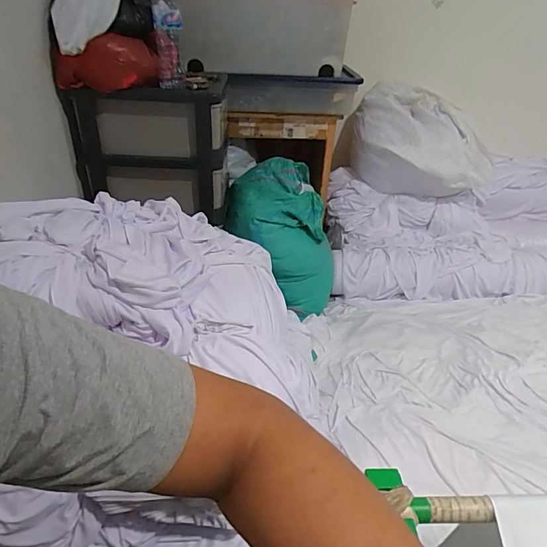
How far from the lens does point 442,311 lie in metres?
1.771

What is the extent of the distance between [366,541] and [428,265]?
5.531ft

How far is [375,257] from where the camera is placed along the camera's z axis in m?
1.833

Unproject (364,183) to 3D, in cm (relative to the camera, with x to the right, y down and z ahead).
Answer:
(43.5, -43.2, 200.0)

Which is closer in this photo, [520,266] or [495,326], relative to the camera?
[495,326]

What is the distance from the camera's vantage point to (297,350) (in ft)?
4.271

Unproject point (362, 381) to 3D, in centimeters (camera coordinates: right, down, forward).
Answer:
(30.3, 36.8, 142.4)

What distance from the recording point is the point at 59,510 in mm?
776

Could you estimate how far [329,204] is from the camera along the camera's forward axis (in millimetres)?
2057

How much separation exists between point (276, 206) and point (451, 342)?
32.42 inches

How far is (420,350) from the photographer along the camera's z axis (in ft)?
4.975

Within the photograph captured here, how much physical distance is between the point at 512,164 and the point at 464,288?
0.758 metres

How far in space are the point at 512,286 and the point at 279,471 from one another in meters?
1.930

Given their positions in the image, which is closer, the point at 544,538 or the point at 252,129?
the point at 544,538

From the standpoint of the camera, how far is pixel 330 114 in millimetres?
1727

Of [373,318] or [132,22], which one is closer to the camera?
[132,22]

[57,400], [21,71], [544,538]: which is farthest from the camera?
[21,71]

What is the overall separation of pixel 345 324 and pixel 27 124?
52.50 inches

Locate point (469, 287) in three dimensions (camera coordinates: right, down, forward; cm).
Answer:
(87.7, 6.4, 187.1)

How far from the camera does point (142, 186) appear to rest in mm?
1470

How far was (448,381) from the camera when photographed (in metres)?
1.403

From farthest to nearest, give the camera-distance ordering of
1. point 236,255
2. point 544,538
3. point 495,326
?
point 495,326 > point 236,255 > point 544,538

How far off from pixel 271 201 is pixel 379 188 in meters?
0.676
